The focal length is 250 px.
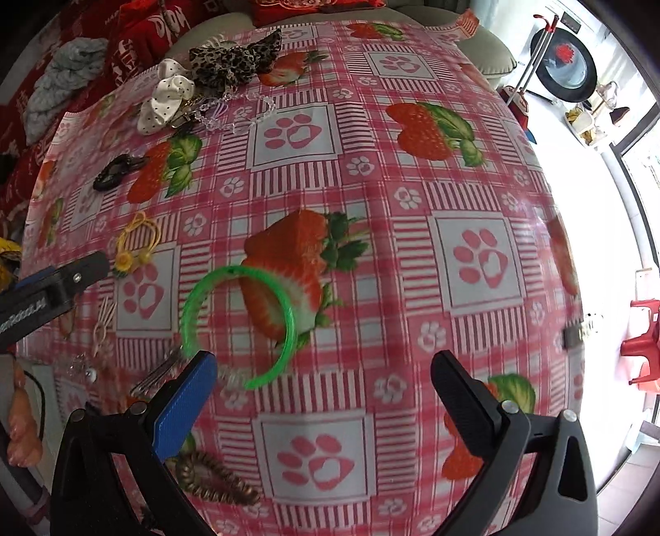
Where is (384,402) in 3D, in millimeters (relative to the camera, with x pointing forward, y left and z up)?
(135, -36, -71)

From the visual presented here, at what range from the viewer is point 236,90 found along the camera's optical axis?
0.197 metres

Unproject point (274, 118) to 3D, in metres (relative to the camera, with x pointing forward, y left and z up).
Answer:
(0.185, 0.042, 0.142)

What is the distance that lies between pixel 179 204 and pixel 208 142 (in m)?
0.066

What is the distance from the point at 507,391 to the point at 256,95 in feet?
1.074

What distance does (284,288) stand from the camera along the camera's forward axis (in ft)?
0.500

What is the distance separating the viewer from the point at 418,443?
12.7 centimetres

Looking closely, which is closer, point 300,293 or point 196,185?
point 300,293

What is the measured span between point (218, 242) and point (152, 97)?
0.194 m

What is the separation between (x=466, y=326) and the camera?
0.461ft

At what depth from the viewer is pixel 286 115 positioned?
0.184 metres

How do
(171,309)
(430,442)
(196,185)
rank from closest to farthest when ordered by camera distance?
(430,442) → (171,309) → (196,185)

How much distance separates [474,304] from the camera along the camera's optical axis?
0.470 feet

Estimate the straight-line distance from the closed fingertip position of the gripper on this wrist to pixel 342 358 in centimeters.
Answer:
1.8

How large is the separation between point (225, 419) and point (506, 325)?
7.77 inches

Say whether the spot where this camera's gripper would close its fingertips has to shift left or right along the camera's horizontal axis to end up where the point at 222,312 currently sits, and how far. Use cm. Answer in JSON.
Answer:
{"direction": "left", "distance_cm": 6.5}

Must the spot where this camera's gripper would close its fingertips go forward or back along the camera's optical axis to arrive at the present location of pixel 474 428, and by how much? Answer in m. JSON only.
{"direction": "back", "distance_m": 0.065}

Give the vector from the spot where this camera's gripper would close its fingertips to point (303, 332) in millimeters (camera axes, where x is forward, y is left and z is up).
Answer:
(17, 13, 7)

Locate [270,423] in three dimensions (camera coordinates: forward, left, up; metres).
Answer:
(0.136, 0.032, -0.087)

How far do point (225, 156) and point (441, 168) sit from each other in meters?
0.173

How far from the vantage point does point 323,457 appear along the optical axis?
12.9 centimetres

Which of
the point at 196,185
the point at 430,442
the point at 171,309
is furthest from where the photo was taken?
the point at 196,185

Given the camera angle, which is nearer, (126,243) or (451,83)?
(126,243)

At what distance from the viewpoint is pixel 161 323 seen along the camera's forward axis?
15.3 centimetres

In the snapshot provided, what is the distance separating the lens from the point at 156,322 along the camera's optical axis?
153 mm

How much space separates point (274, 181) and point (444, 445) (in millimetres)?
215
